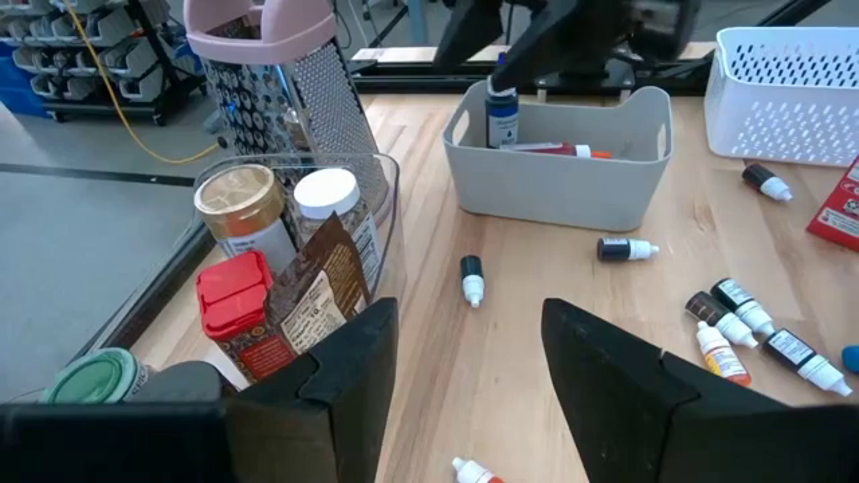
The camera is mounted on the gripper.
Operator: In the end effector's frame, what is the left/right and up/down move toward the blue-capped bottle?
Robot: 0.061 m to the right; 0.038 m up.
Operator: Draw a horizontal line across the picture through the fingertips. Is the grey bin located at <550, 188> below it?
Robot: Nope.
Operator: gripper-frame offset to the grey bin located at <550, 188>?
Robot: 0.091 m to the right; 0.026 m down; 0.274 m forward.
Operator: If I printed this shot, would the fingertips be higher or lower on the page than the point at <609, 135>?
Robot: Lower.
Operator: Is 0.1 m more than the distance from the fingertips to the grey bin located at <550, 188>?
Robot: Nope.
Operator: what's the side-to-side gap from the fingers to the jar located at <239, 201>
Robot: 0.146 m to the left.
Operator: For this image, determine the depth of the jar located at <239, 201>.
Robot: 0.302 m.
